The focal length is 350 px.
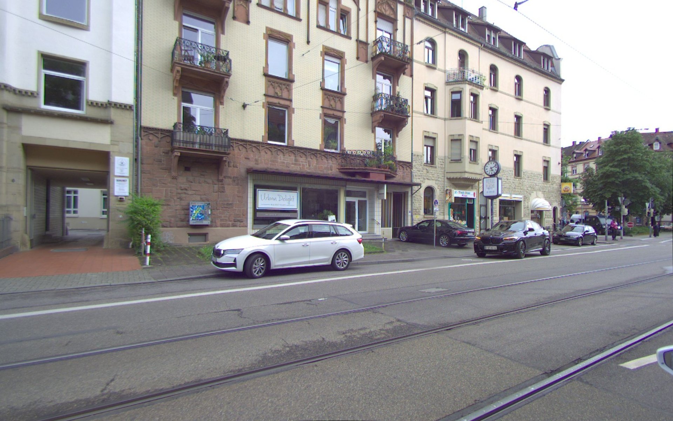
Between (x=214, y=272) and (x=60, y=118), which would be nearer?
(x=214, y=272)

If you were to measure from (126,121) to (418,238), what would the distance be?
16.6 m

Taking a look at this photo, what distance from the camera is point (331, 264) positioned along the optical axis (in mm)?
10465

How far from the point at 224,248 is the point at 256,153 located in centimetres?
969

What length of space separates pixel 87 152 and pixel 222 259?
10088 millimetres

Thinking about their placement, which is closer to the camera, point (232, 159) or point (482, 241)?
point (482, 241)

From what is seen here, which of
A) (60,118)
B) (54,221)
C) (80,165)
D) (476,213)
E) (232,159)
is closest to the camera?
(60,118)

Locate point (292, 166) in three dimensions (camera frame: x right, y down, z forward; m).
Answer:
(-2.54, -2.44, 18.99)

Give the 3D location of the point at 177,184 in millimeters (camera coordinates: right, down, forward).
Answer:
(-7394, -1283, 15780)

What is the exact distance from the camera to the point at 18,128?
1265 cm

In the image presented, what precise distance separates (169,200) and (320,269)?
362 inches

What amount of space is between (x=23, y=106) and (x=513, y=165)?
33709mm

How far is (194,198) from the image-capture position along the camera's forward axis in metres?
16.2

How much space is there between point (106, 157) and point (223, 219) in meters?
5.37

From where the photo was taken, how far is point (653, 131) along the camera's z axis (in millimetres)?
76934

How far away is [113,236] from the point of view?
46.6 ft

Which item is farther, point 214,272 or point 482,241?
point 482,241

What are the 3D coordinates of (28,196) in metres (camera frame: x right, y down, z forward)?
(-12.65, -0.65, 14.07)

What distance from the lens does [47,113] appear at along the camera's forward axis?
13101 mm

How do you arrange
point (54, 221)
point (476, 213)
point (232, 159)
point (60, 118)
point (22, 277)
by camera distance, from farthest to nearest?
point (476, 213) → point (54, 221) → point (232, 159) → point (60, 118) → point (22, 277)

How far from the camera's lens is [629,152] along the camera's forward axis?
45.1 meters

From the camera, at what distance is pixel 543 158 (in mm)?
34435

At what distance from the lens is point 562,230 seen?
24.4 meters
